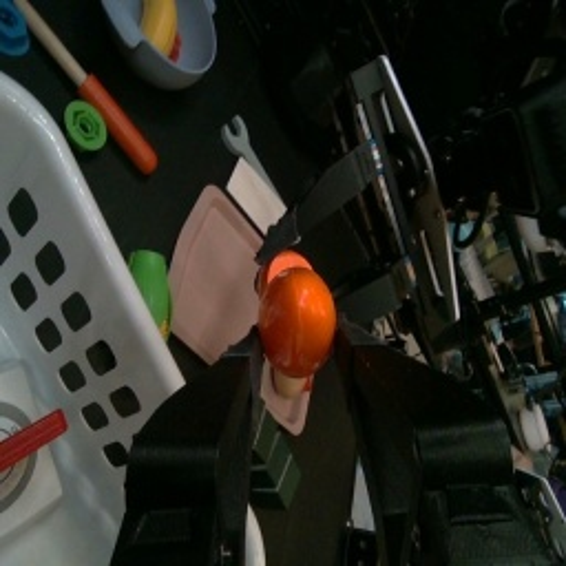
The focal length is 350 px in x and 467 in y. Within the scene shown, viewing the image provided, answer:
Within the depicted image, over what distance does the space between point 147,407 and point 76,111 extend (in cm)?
20.9

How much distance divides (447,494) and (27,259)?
9.13 inches

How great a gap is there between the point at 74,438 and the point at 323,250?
1.379 ft

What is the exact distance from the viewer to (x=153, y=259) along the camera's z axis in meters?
0.290

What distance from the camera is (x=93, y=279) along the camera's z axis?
0.188 metres

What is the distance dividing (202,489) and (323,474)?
0.426 metres

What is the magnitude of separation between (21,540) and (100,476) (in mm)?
49

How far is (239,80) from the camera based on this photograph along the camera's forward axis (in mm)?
501

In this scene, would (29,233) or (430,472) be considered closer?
(430,472)

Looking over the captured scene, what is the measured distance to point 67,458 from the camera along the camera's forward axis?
243 mm

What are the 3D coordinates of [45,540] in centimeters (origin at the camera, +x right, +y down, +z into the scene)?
(-15.5, 12.5, 22.4)

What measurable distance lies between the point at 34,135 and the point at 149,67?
0.630 feet

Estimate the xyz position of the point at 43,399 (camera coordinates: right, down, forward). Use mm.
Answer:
(-167, 59, 238)

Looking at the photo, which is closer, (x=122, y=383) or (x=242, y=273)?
(x=122, y=383)

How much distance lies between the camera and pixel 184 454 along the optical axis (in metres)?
0.071

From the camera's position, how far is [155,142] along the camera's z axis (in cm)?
36.4

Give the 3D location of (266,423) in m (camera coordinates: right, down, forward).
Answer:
(-0.017, 0.104, 0.349)

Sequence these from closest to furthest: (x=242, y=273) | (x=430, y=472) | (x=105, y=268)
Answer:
(x=430, y=472), (x=105, y=268), (x=242, y=273)

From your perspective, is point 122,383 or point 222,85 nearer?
point 122,383

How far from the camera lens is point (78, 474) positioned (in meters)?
0.246

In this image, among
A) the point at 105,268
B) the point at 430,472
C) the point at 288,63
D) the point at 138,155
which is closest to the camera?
the point at 430,472

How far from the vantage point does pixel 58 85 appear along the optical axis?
0.296 metres

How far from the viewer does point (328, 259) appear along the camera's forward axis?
586 millimetres
